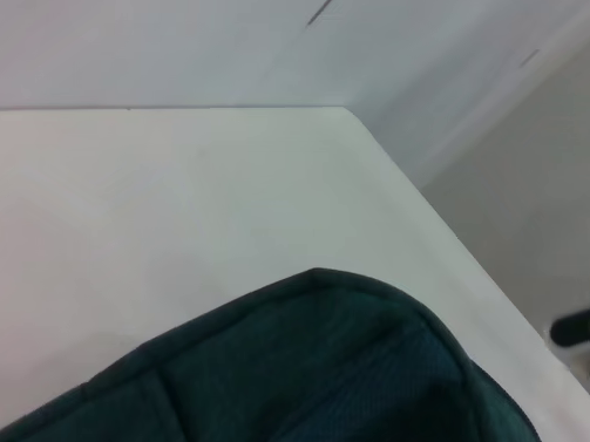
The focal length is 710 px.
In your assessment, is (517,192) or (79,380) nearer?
(79,380)

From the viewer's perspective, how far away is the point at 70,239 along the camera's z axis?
1.374 feet

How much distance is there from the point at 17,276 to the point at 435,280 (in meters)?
0.441

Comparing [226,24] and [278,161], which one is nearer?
[226,24]

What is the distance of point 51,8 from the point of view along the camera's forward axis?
39.4 centimetres

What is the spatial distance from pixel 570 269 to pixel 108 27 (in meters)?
1.354

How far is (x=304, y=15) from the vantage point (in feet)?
1.896

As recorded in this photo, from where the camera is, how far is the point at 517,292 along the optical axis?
5.315 ft

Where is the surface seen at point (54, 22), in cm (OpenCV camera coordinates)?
(-13.3, -11.0, 40.5)

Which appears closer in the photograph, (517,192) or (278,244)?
(278,244)

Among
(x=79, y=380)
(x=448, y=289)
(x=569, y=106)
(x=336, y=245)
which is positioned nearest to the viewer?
(x=79, y=380)

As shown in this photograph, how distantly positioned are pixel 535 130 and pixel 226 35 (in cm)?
117.5

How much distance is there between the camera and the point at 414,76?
89.5 centimetres

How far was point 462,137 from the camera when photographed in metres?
1.451

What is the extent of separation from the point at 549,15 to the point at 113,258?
862 millimetres

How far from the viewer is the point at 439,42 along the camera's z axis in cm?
84.8

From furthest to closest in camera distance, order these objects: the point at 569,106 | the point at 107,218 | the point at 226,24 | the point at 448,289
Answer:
the point at 569,106 > the point at 448,289 > the point at 226,24 > the point at 107,218

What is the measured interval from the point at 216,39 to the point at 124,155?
0.109 meters

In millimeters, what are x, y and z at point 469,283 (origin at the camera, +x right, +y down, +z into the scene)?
(188, 67, 764)

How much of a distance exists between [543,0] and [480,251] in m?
0.770

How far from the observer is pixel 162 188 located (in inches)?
19.92

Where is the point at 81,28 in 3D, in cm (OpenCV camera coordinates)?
(-12.4, -11.2, 42.3)

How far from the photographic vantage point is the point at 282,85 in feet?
2.179
